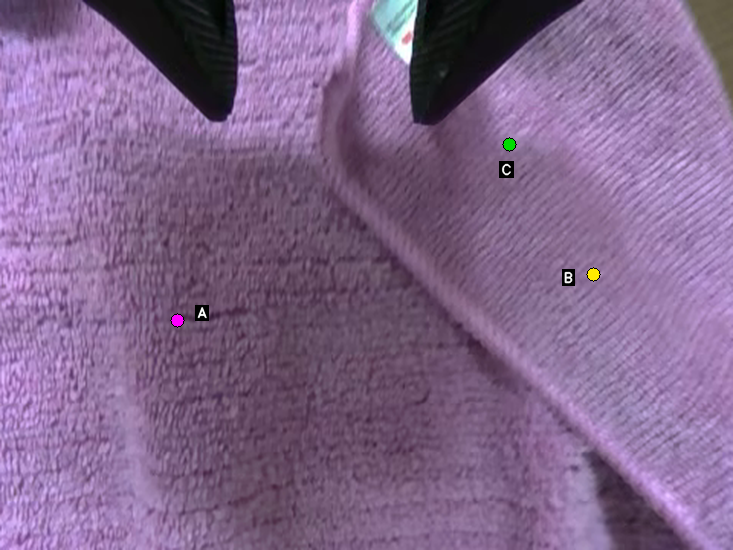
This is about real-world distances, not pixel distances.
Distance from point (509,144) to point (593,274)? My estimate is 40 millimetres.
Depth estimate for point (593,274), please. Estimated at 132 millimetres.
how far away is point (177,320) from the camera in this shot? Around 115 millimetres.
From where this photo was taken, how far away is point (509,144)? Somewhere near 132 millimetres.
